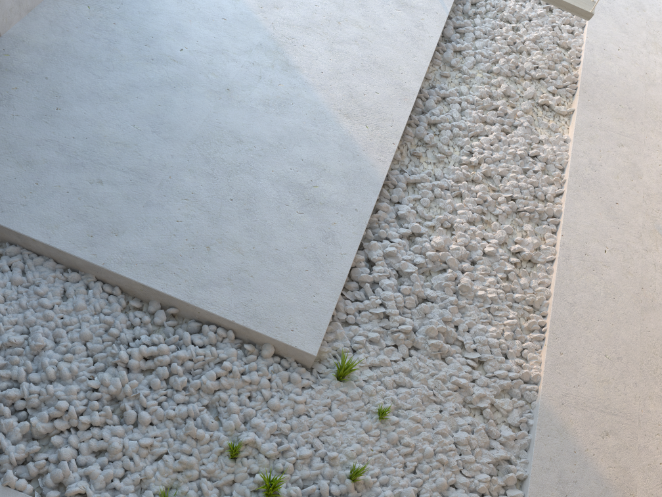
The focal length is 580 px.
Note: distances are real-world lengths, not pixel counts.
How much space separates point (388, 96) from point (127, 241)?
1416 mm

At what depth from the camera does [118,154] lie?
2.21 metres

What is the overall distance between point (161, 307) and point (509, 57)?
244cm

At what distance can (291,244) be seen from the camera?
2.16m

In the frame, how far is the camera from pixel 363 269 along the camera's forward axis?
2.24 meters

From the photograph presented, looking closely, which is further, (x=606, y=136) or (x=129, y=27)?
(x=606, y=136)

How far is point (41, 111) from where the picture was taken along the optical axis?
7.33 feet

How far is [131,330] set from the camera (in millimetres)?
1922

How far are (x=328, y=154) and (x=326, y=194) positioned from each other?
0.22 metres

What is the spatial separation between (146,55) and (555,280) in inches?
77.9

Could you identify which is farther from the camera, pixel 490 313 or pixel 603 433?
pixel 490 313

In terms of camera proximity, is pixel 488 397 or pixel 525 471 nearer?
pixel 525 471

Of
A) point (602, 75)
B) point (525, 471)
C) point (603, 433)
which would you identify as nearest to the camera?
point (525, 471)

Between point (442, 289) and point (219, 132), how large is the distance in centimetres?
110

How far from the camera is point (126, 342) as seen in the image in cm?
187

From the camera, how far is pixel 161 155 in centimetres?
225

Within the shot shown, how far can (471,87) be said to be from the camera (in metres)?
3.18

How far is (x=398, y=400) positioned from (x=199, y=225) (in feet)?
3.10

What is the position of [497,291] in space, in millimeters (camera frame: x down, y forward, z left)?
(176, 2367, -681)

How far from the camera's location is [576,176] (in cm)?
288

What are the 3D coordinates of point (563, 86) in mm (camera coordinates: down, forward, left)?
(-907, 3371, -1312)

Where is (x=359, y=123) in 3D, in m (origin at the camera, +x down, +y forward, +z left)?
(-0.55, 2.63, -0.13)

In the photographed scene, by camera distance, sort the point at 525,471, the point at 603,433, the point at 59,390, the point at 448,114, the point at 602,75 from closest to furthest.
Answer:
the point at 59,390
the point at 525,471
the point at 603,433
the point at 448,114
the point at 602,75
